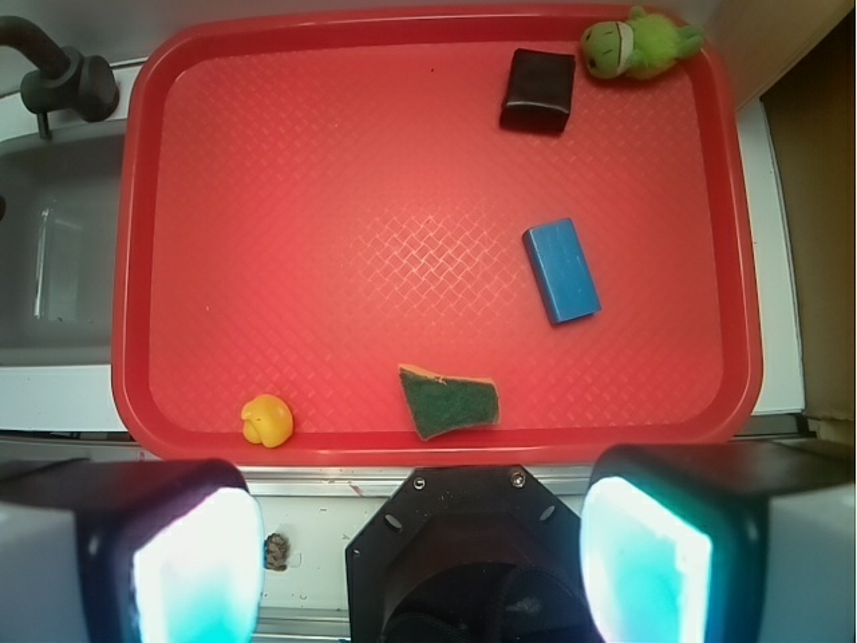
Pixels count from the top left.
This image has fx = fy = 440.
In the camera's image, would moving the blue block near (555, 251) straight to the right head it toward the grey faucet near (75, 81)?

No.

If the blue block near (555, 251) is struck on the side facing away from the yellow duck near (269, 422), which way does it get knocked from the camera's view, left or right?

Left.

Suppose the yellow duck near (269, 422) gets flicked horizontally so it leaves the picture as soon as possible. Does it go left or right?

Left.

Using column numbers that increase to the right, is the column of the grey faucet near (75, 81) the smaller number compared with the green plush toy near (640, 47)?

Yes.

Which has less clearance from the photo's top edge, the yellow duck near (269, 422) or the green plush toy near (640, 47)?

The green plush toy.

